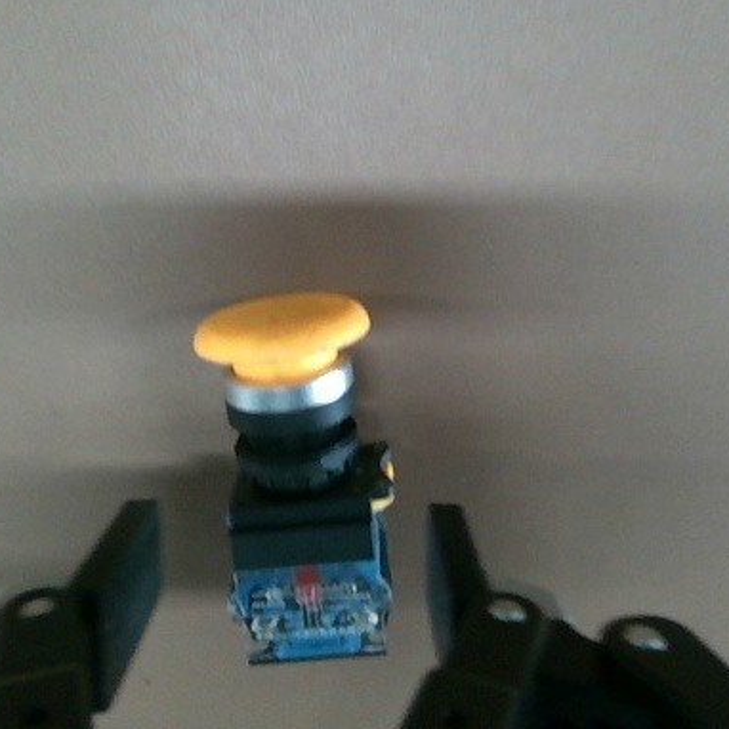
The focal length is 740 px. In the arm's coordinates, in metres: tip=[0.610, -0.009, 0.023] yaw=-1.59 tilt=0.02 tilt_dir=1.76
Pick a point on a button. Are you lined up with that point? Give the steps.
Button: at (294, 451)
Going straight down, the gripper lands at: (297, 542)
Gap right in the picture ≈ 0.000 m
Gap up in the picture ≈ 0.020 m
Picture right, in the arm's axes = (cos(yaw), sin(yaw)) = (cos(-1.59), sin(-1.59)) = (-0.019, -1.000)
Picture up, in the arm's axes = (-sin(yaw), cos(yaw)) = (1.000, -0.019)
Move = gap right × picture right + gap up × picture up = 0.000 × (-0.019, -1.000) + 0.020 × (1.000, -0.019) = (0.020, 0.000) m
Target = tip + move = (0.610, -0.009) + (0.020, 0.000) = (0.630, -0.009) m
Distance to move = √(0.020² + 0.000²) = 0.02000 m
Lined up (within 0.02 m)? 0.02000 ≥ 0.02, so no
